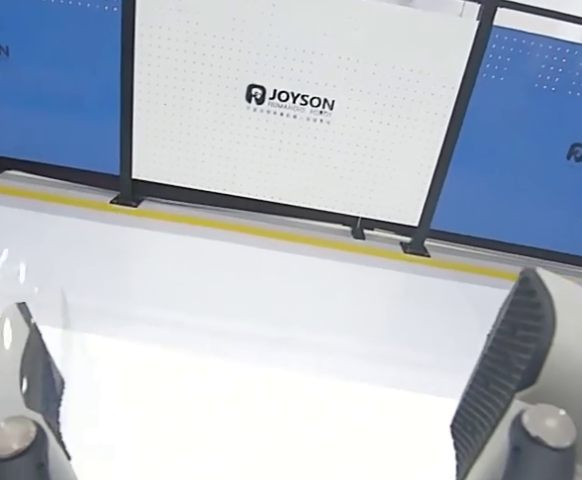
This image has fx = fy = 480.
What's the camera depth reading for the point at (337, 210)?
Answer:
7.9 ft.
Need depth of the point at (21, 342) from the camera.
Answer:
0.3 ft.
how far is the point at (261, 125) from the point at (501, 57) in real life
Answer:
3.6 ft.
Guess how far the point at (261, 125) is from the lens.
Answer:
7.4 ft.
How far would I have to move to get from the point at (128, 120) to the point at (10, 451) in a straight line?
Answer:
7.8 ft.
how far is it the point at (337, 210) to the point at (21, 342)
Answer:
7.6 ft.
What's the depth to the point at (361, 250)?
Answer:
7.1 ft.
